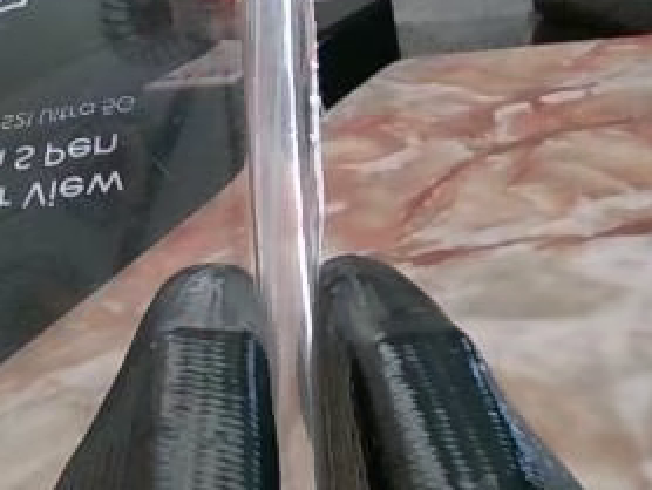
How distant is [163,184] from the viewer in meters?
0.12

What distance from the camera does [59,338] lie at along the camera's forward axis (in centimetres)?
12.6

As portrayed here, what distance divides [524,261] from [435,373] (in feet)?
1.20

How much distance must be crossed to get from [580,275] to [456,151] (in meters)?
0.18

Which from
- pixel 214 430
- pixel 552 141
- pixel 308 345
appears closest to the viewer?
pixel 214 430

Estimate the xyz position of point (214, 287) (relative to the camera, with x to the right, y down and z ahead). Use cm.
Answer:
(-0.9, 0.4, 8.1)

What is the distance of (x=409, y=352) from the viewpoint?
0.07 metres

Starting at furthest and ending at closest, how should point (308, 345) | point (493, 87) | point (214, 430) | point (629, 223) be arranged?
point (493, 87)
point (629, 223)
point (308, 345)
point (214, 430)

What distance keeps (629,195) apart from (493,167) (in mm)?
89

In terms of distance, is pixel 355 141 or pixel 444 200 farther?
pixel 355 141

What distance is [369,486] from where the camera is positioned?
67 millimetres

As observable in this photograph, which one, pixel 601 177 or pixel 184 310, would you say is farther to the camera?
pixel 601 177

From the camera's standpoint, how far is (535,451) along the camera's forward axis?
67mm

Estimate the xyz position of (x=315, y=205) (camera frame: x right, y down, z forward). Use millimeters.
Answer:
(-1, -4, 102)

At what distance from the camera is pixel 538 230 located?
1.486ft

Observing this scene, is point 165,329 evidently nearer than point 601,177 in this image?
Yes

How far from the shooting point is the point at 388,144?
61.2 centimetres

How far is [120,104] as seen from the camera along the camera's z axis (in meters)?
0.13

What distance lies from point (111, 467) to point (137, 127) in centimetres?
7.5

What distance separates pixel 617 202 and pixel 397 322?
411 mm

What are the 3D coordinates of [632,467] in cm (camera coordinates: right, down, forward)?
(9.0, 6.5, 29.4)

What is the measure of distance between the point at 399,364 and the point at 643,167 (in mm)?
457

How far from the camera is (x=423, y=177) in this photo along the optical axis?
54.7 centimetres
